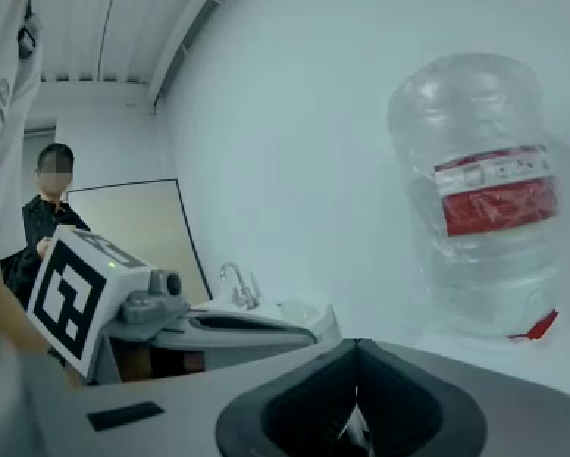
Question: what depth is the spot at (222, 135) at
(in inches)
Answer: Roughly 47.0in

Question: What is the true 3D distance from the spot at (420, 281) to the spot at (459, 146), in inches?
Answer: Roughly 16.2in

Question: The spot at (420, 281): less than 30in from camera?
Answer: Yes

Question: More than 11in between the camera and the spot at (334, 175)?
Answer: Yes

